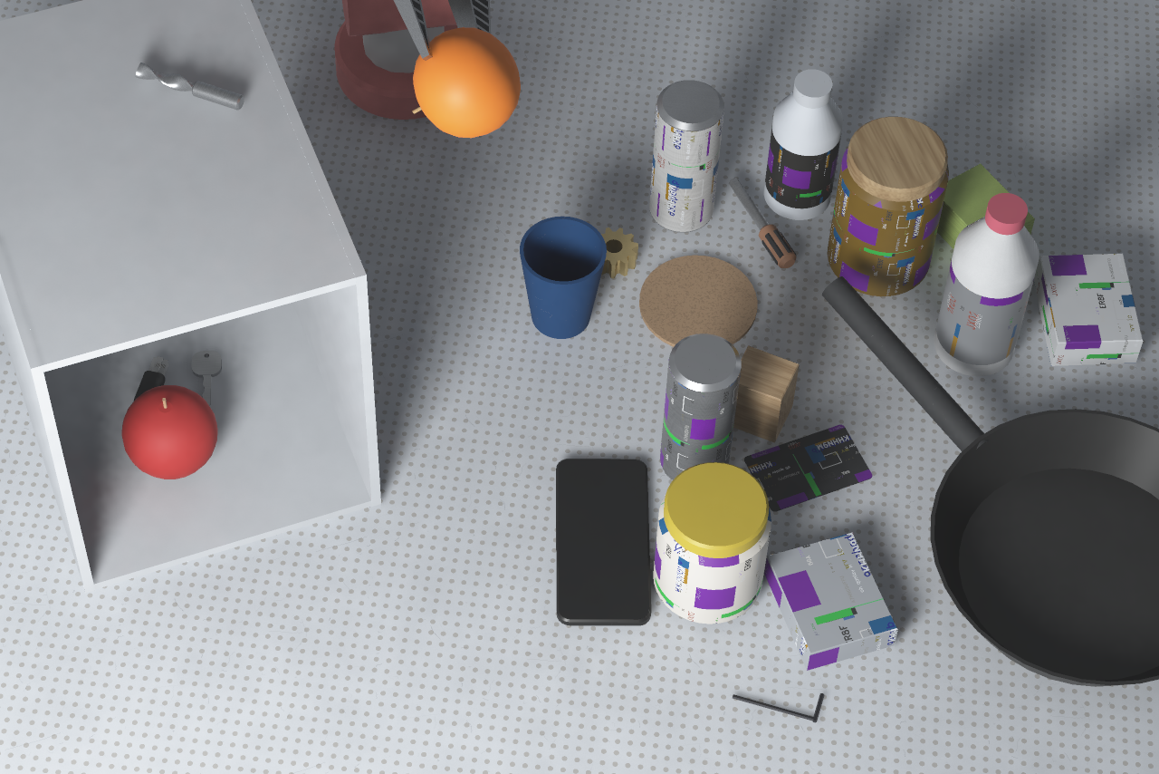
Estimate the real-world distance between the can at (685, 155) and the card at (808, 468). [feet] -> Roughly 0.9 feet.
Give me the range from the camera to the surface at (869, 635). [feet] -> Roughly 6.3 feet.
camera to the gear at (619, 253) distance pls
[feet] -> Roughly 7.0 feet.
the depth at the card at (808, 468) in feet? -> Roughly 6.7 feet.
Give the depth of the block at (764, 393) relative to the camera. [feet] -> Roughly 6.6 feet.
